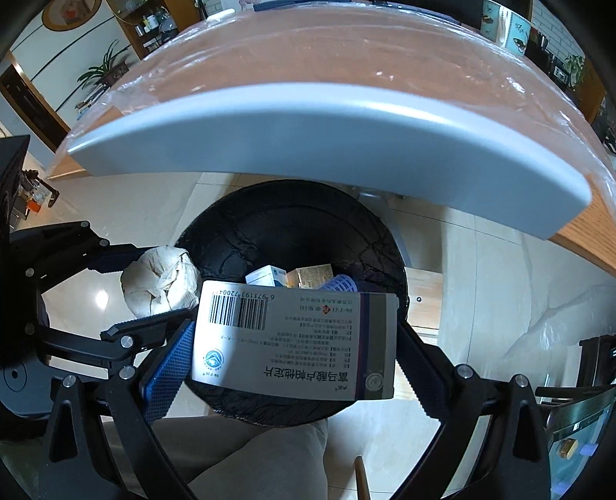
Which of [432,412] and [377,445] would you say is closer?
[432,412]

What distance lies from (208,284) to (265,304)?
0.031 meters

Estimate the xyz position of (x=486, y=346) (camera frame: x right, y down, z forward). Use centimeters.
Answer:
(75.8, 35.0, 66.9)

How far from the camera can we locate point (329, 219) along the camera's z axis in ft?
0.851

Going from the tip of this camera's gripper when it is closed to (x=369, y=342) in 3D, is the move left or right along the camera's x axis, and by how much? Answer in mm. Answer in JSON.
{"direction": "right", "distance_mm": 31}

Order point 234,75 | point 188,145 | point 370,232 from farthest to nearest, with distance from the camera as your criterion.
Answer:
point 370,232, point 234,75, point 188,145

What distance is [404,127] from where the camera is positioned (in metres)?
0.053

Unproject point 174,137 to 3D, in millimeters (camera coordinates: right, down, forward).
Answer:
(-51, -50, 80)

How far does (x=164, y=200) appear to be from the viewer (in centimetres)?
95.7

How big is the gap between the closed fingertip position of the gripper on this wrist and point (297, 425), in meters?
0.098

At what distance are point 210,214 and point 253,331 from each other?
17.9 centimetres

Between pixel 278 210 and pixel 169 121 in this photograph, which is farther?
pixel 278 210

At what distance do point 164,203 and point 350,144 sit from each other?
3.617 ft

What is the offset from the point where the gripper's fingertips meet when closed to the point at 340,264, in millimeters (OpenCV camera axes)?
(61, -28, 196)

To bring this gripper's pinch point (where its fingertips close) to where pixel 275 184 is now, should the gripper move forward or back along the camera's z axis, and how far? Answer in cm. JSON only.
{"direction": "forward", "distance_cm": 10.7}

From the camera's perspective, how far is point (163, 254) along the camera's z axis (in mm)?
142

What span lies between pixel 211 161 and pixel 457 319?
96.7cm

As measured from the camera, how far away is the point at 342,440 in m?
0.672

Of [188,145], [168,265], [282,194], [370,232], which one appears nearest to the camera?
[188,145]

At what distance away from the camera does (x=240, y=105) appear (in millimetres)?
62

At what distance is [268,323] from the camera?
4.02 inches

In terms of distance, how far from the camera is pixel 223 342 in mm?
99

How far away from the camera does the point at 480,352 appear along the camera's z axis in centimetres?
66.7

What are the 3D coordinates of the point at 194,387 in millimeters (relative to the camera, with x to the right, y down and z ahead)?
(-89, 113, 174)

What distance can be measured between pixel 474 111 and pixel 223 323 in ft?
0.514

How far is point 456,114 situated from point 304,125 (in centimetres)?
4.6

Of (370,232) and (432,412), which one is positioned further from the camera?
(370,232)
